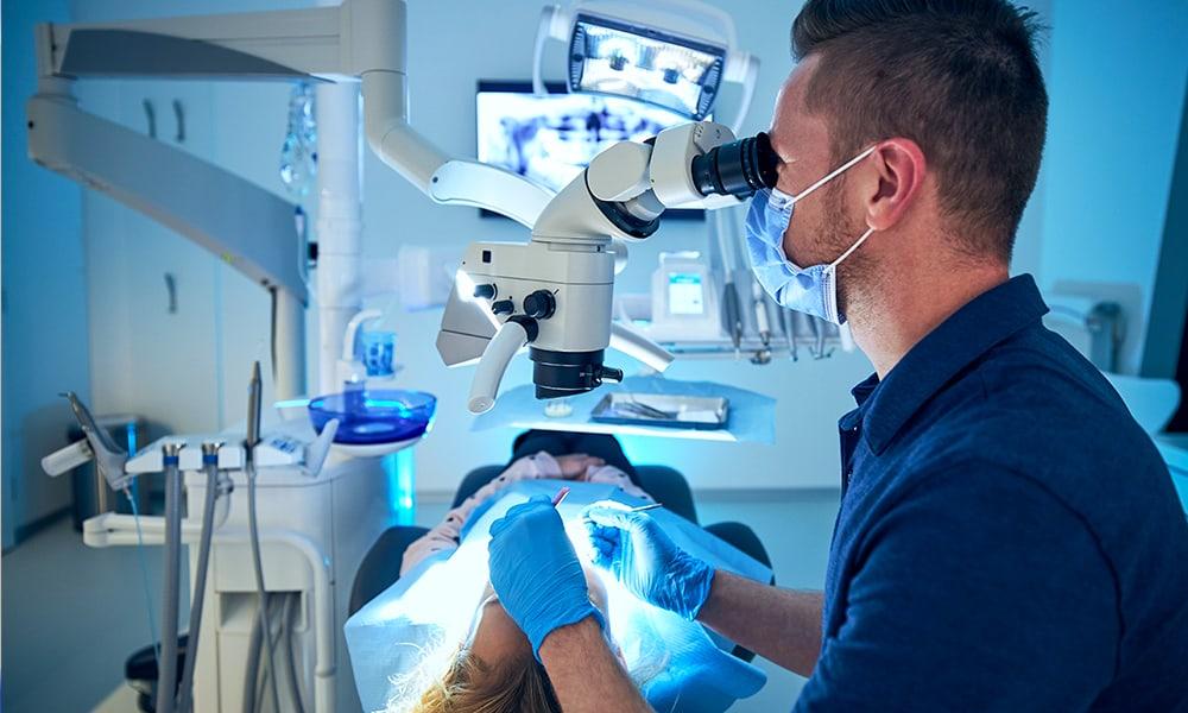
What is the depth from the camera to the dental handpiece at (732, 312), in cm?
206.8
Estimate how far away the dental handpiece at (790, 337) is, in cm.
203.5
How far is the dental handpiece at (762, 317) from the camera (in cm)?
204.9
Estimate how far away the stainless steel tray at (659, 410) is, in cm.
217.8
